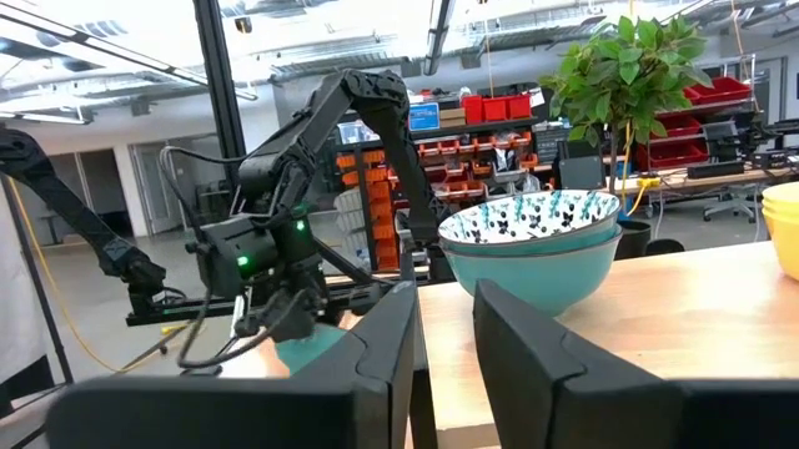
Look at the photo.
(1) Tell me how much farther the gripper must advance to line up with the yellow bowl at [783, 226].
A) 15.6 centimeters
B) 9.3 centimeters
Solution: A)
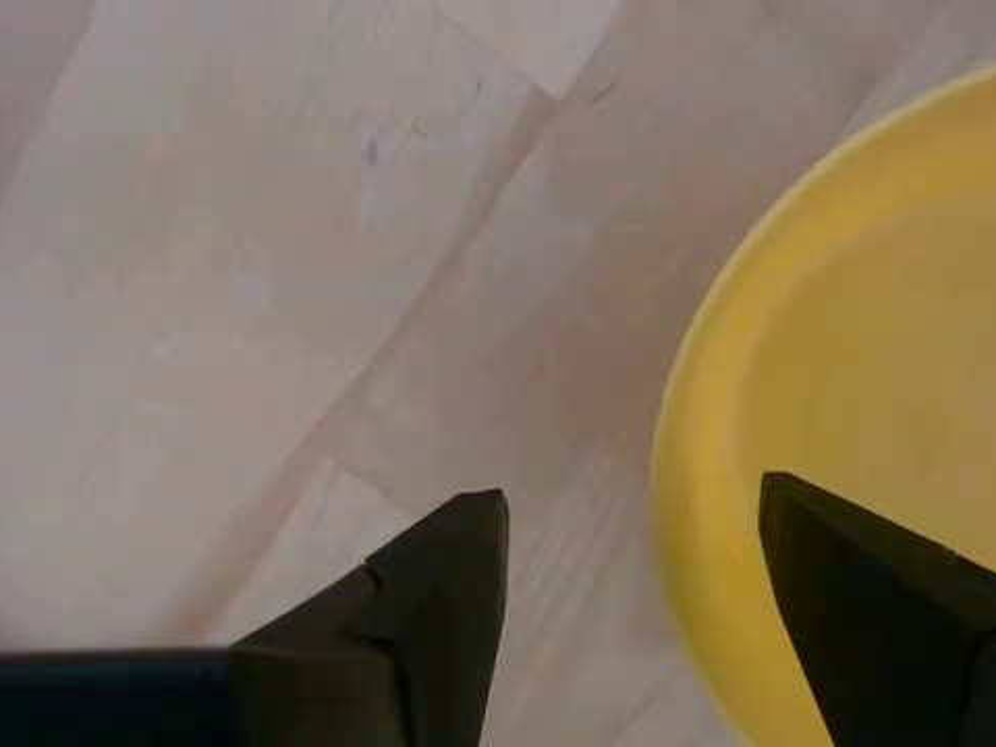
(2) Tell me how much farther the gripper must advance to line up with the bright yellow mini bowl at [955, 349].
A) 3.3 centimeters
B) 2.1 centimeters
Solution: A)
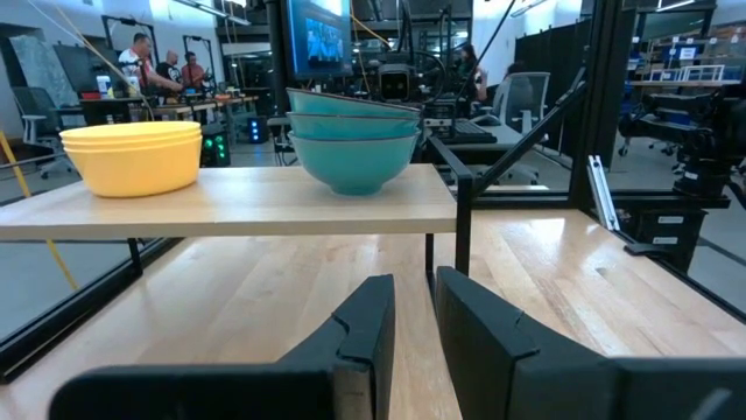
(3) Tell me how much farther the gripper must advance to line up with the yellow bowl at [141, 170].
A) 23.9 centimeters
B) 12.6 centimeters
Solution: A)
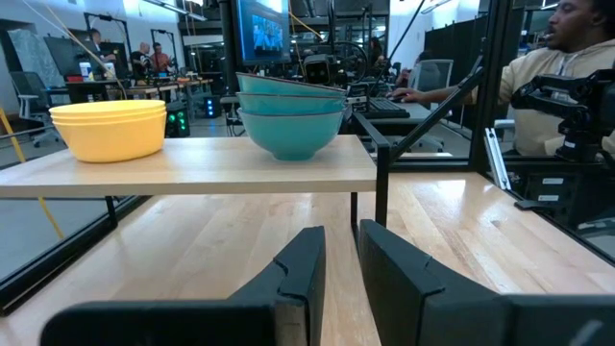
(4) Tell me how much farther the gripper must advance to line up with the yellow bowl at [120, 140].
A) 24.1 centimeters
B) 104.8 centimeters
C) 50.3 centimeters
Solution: A)
